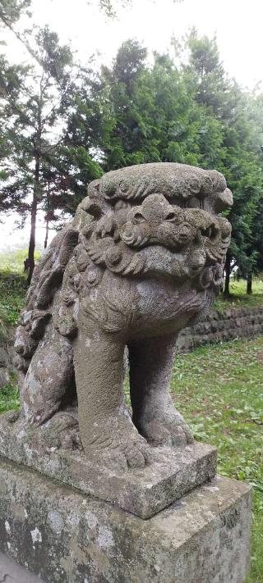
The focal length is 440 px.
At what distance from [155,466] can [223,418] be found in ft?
9.45

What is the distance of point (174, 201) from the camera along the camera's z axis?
1.50m

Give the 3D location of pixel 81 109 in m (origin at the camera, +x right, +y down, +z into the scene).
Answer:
(-0.73, -2.67, 6.45)

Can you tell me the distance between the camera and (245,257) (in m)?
9.77

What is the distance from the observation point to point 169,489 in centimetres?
158

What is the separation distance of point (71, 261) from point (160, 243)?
0.51 m

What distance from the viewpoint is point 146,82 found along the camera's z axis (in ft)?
25.1

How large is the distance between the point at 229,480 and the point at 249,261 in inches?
341

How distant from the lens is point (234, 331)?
915 centimetres

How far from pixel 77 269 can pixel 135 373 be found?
0.55 metres

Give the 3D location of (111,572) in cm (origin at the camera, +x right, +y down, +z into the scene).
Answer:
(-7, 95, 148)

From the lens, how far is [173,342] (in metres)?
1.86

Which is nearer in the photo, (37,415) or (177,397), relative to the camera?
(37,415)

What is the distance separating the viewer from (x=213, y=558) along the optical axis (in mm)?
1541

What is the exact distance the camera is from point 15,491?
6.04 feet

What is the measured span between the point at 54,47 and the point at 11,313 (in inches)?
165

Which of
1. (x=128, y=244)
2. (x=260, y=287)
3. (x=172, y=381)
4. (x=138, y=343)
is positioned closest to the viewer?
(x=128, y=244)

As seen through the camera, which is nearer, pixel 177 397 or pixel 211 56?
pixel 177 397

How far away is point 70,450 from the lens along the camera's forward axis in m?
1.76

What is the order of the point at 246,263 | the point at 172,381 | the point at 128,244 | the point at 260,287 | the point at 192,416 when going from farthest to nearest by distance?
1. the point at 260,287
2. the point at 246,263
3. the point at 172,381
4. the point at 192,416
5. the point at 128,244

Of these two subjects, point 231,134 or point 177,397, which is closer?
point 177,397

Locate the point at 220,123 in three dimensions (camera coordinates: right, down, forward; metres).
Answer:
(2.05, -3.87, 10.09)

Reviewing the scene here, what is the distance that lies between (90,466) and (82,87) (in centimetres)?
634
